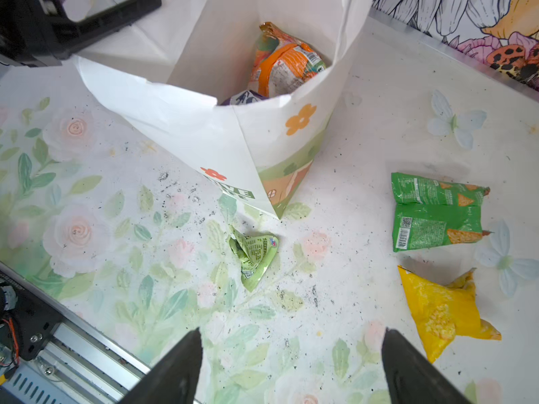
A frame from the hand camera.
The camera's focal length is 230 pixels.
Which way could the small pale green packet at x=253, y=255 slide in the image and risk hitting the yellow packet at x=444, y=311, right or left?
right

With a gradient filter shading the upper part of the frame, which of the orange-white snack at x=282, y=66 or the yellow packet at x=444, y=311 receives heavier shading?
the orange-white snack

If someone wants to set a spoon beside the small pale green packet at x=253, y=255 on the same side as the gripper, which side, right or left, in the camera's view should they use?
right

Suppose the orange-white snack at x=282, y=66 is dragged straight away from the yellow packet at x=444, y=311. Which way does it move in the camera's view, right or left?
left

